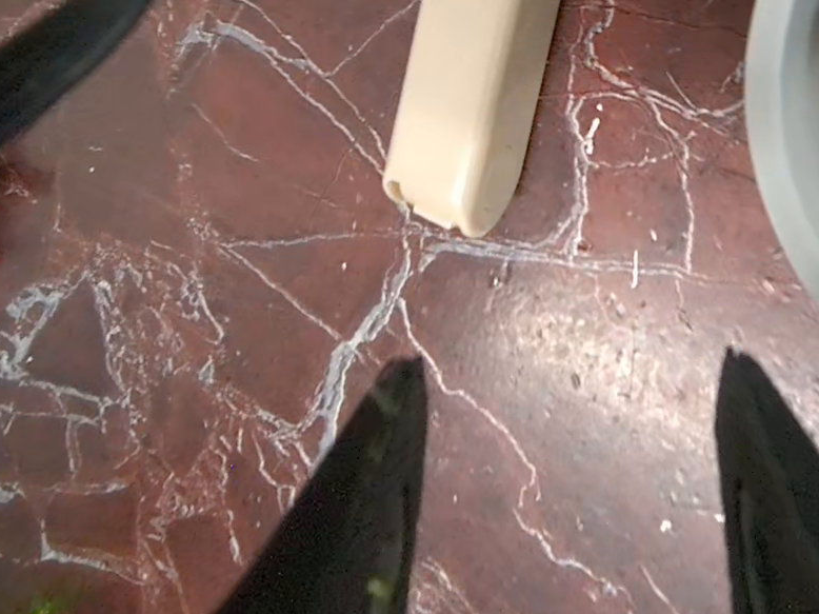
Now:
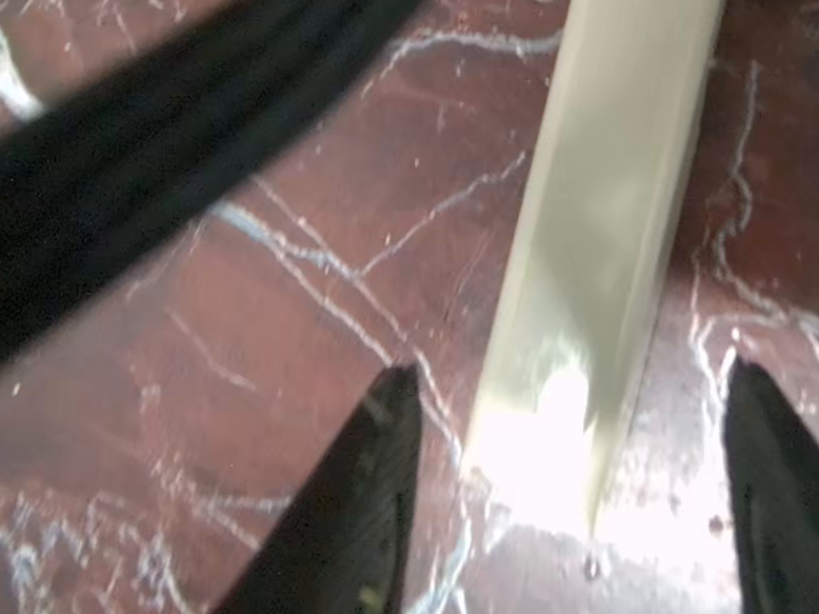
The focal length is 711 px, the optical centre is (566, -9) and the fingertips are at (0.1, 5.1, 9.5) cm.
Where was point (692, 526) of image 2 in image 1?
[566, 246]
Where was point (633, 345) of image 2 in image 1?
[503, 134]
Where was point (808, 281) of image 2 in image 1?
[653, 65]
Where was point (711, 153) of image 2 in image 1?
out of view
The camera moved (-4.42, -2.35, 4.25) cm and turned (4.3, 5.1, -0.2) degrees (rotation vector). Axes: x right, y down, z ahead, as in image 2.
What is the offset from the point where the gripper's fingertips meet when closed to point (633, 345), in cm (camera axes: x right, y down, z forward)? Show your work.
Same point in image 1: (503, 134)
Lens distortion: small
With the camera's turn undone = (503, 134) rotated by (-4.3, -5.1, 0.2) degrees = (436, 192)
Disparity in x = 436 − 633 = -197 px
Pixels from centre = 436 − 566 = -130 px
Depth = (focal length × move right − pixels from centre × move ahead) ÷ disparity = (711 × (-4.42) − (-130) × 4.25) ÷ (-197) = (-3142.62 − (-552.5)) ÷ (-197) = -2590.12 ÷ (-197) = 13.1 cm
Right of the camera ≈ 1.2 cm
Down from the camera ≈ 6.1 cm
From the fingertips = (right, down, depth) − fingertips = (1.2, 6.1, 13.1) − (0.1, 5.1, 9.5) = (1.1, 1.0, 3.6) cm
If I closed now, would that point be between the fingertips? no
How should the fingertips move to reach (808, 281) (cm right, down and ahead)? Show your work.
Same point in image 1: (653, 65)
Lens distortion: small
With the camera's turn undone = (653, 65) rotated by (-4.3, -5.1, 0.2) degrees = (589, 119)
Disparity in x = 589 − 808 = -219 px
Pixels from centre = 589 − 566 = 23 px
Depth = (focal length × move right − pixels from centre × move ahead) ÷ disparity = (711 × (-4.42) − 23 × 4.25) ÷ (-219) = (-3142.62 − 97.75) ÷ (-219) = -3240.37 ÷ (-219) = 14.8 cm
Right of the camera ≈ 5.1 cm
Down from the camera ≈ 5.6 cm
From the fingertips = (right, down, depth) − fingertips = (5.1, 5.6, 14.8) − (0.1, 5.1, 9.5) = (5.0, 0.5, 5.3) cm
If I closed now, would that point be between the fingertips? no
